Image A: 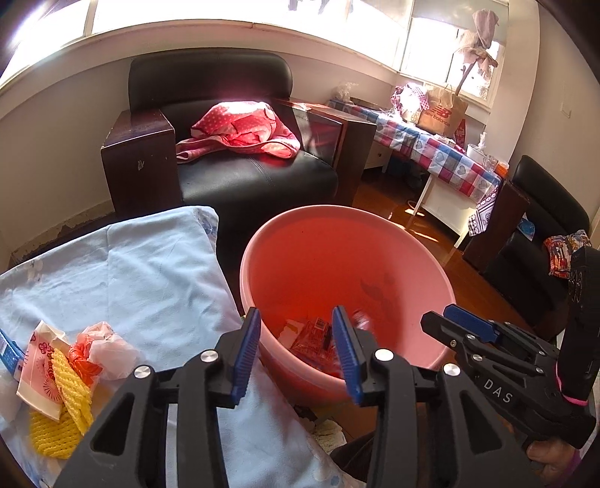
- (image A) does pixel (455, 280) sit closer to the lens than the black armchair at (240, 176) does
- Nope.
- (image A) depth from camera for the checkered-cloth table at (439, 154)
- Approx. 1038 mm.
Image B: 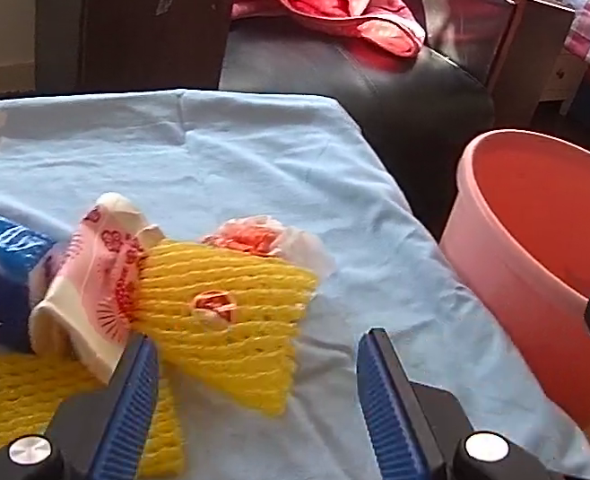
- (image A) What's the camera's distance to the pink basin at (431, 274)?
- Approx. 241 mm.
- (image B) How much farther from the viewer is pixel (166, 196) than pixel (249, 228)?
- Approx. 65 mm.
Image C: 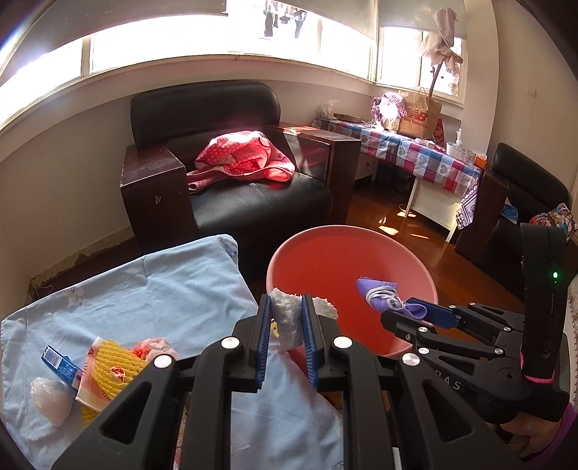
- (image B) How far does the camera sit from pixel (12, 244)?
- Approx. 199 mm.
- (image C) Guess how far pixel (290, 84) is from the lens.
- Approx. 1250 mm.
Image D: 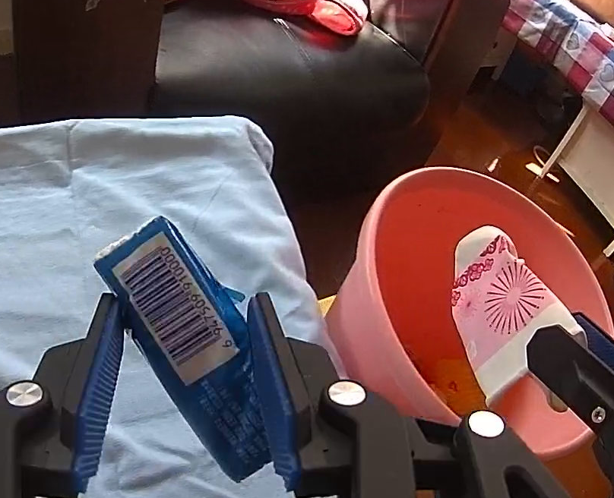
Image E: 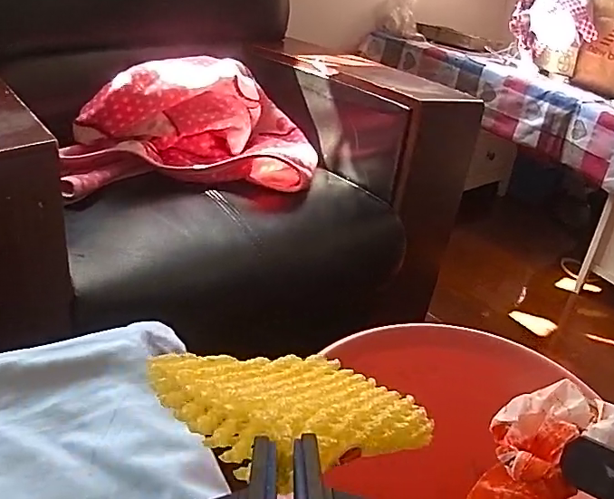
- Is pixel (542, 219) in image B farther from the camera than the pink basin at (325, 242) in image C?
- Yep.
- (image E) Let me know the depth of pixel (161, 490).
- Approx. 262 mm.
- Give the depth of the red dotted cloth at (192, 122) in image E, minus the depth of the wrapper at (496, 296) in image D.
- 725 mm.
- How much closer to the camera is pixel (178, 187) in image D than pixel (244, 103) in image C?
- 671 mm.
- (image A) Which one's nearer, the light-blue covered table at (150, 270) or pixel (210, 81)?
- The light-blue covered table at (150, 270).
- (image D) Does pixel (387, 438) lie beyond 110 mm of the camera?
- Nope.
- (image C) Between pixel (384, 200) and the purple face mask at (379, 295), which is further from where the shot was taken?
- Pixel (384, 200).
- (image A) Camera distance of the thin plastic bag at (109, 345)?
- Approx. 121 mm.
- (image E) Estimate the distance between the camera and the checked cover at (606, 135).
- Approx. 1268 mm.
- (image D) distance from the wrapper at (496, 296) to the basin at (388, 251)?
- Approx. 169 mm.
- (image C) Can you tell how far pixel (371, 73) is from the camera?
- Approx. 1625 mm.
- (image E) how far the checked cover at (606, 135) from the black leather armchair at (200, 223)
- Approx. 1072 mm.
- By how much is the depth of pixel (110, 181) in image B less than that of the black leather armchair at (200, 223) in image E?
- 461 mm.
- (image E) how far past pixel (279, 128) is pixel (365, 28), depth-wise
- Approx. 647 mm.
